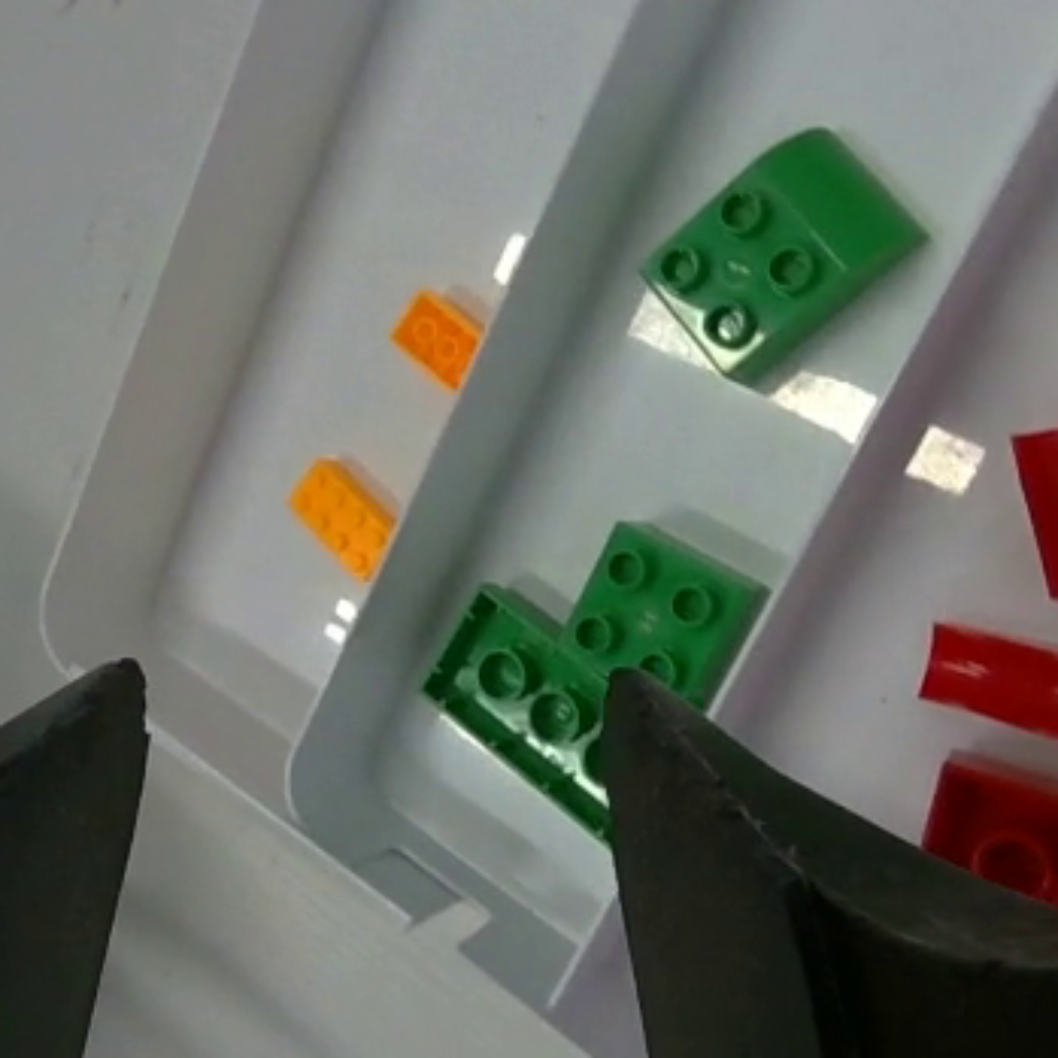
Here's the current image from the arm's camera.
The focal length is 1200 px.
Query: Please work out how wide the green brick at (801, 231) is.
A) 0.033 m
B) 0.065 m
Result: A)
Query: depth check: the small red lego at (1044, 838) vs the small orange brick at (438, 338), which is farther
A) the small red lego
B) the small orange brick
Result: B)
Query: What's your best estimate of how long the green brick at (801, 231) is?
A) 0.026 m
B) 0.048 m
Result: B)
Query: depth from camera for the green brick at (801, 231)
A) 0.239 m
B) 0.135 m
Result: A)
